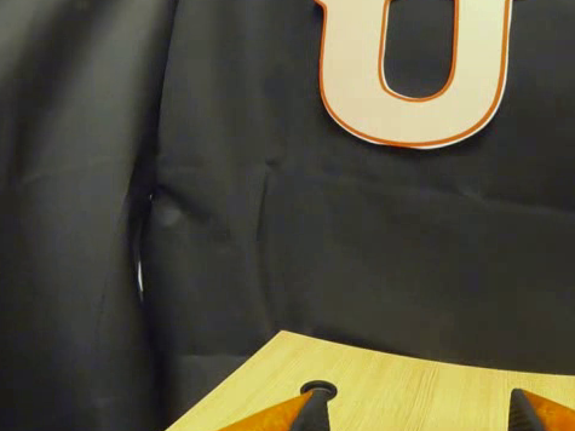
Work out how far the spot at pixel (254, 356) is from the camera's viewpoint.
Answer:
In camera coordinates, the spot at pixel (254, 356) has a depth of 63.9 cm.
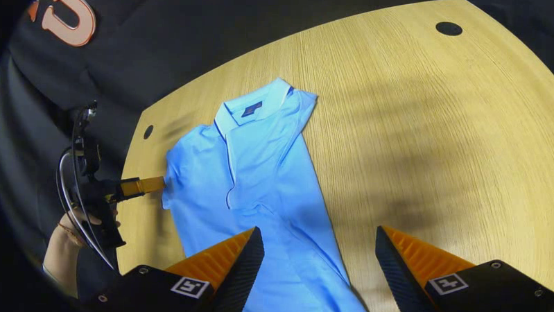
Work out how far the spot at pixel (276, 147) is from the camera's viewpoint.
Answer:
In camera coordinates, the spot at pixel (276, 147) has a depth of 31.7 cm.
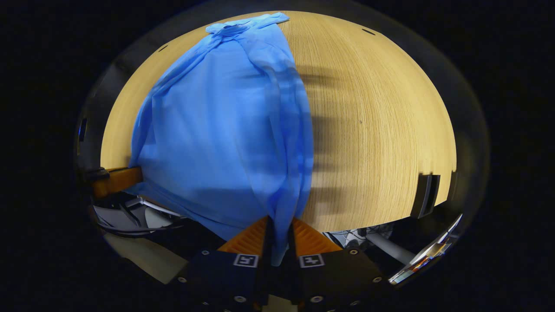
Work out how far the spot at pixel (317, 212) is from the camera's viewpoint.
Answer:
In camera coordinates, the spot at pixel (317, 212) has a depth of 12.2 cm.
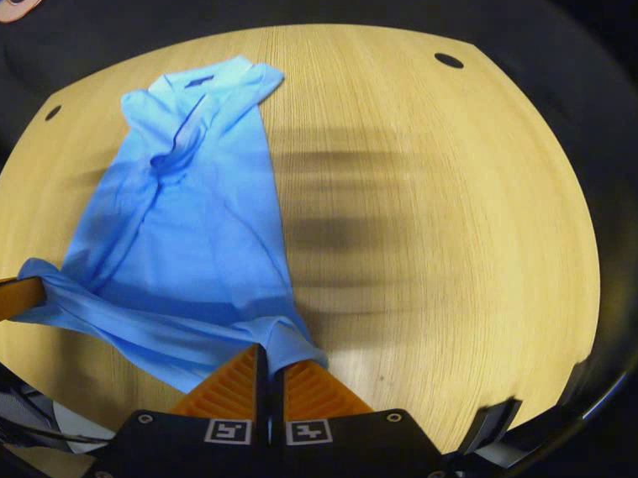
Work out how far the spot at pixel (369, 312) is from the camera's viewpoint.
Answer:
In camera coordinates, the spot at pixel (369, 312) has a depth of 19.5 cm.
